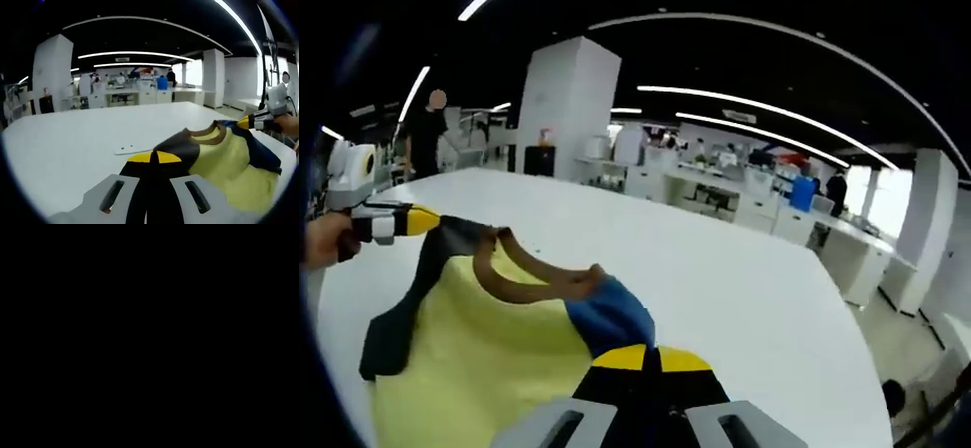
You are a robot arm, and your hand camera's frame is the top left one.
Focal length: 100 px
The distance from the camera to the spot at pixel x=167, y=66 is 581.5 centimetres.
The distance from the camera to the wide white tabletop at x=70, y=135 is 33.6 centimetres.
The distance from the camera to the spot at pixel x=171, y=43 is 347.8 centimetres.
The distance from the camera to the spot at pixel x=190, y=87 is 383.0 centimetres.
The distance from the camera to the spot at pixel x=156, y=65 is 564.4 centimetres.
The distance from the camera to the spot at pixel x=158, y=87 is 252.0 centimetres.
